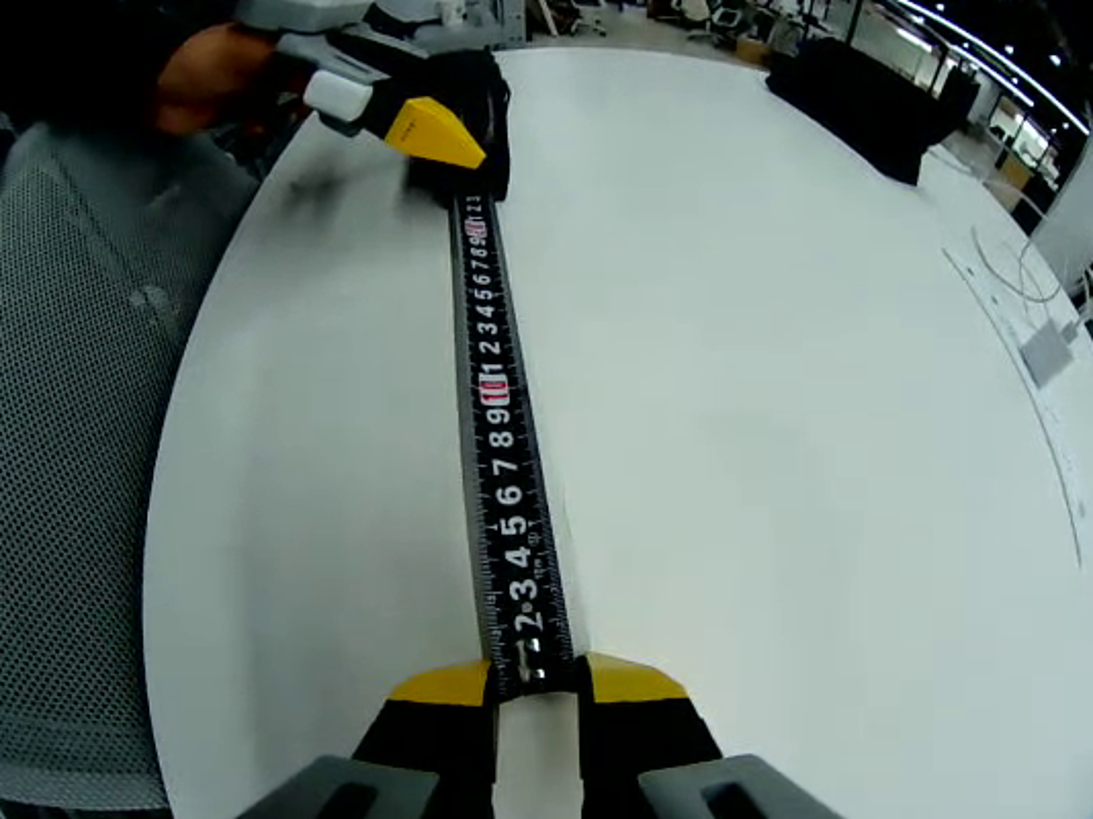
* **the tape measure camera depth:** 0.124 m
* **width of the tape measure:** 0.024 m
